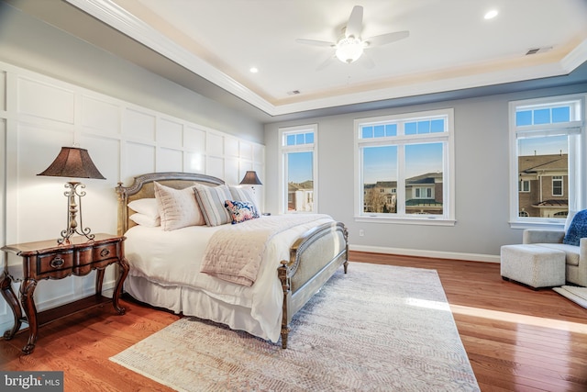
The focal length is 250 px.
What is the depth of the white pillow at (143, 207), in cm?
290.6
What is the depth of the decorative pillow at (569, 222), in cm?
348.9
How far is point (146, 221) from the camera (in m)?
2.87
